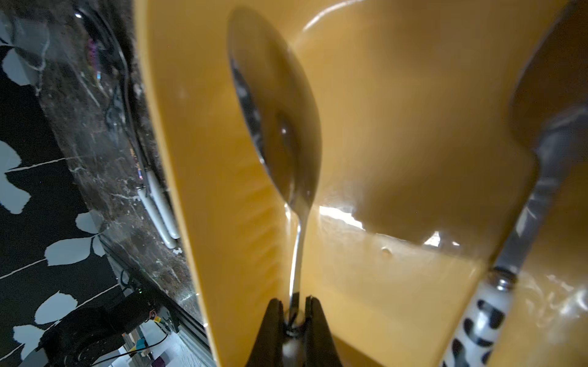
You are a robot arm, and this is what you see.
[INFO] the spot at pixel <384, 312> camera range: 0.121 m
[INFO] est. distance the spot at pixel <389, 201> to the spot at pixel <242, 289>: 0.100 m
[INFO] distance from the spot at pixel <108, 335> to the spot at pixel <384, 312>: 0.491 m
